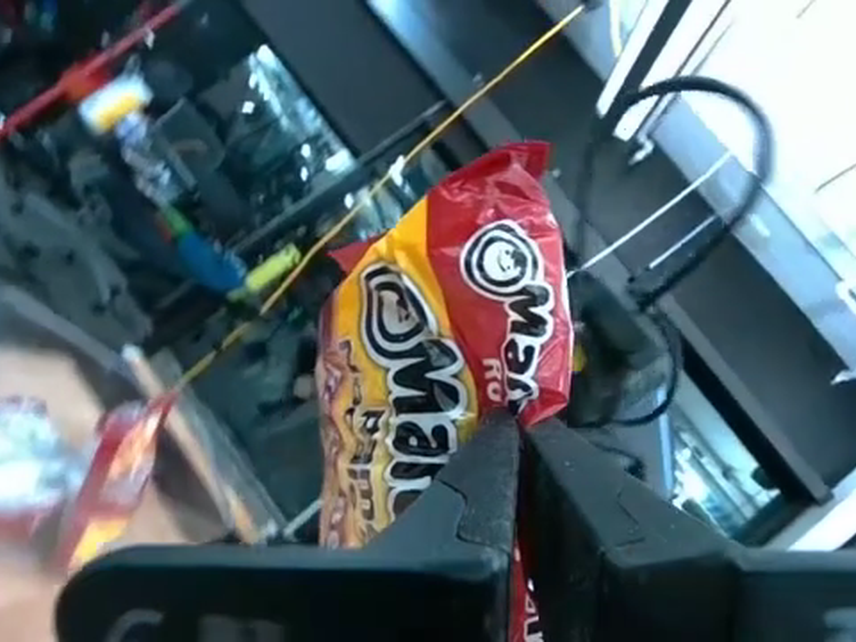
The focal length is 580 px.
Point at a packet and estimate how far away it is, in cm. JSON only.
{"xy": [446, 321], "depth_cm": 11.1}
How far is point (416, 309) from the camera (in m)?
0.113
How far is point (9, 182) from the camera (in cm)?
293.3
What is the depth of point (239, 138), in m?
3.356
